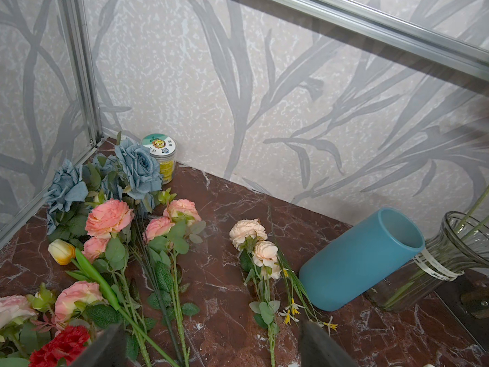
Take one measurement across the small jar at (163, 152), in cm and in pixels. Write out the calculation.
Real size ~ 9.2 cm
Edges: (154, 134), (173, 170)
Size in pixels = sqrt((173 - 154)**2 + (170 - 134)**2) = 41 px
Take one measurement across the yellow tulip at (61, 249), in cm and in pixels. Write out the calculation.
Real size ~ 4.2 cm
Edges: (53, 241), (71, 259)
Size in pixels = sqrt((71 - 53)**2 + (259 - 241)**2) = 25 px
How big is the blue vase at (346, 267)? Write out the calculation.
Real size ~ 21.1 cm
Edges: (308, 294), (412, 222)
Size in pixels = sqrt((412 - 308)**2 + (294 - 222)**2) = 126 px
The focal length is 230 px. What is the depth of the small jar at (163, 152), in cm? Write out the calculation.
Depth = focal length * real size / size in pixels = 230 * 9.2 / 41 = 51.6 cm
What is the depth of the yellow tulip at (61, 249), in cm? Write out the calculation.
Depth = focal length * real size / size in pixels = 230 * 4.2 / 25 = 38.6 cm
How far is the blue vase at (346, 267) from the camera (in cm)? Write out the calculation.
Depth = focal length * real size / size in pixels = 230 * 21.1 / 126 = 38.5 cm
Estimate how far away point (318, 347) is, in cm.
7.6
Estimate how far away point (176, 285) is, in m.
0.418
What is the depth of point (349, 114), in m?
0.484
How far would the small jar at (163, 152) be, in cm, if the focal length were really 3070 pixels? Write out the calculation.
Depth = focal length * real size / size in pixels = 3070 * 9.2 / 41 = 688.9 cm
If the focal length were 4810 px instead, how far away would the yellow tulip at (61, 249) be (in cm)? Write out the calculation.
Depth = focal length * real size / size in pixels = 4810 * 4.2 / 25 = 808.1 cm
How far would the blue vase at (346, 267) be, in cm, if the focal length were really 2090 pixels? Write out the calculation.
Depth = focal length * real size / size in pixels = 2090 * 21.1 / 126 = 350.0 cm
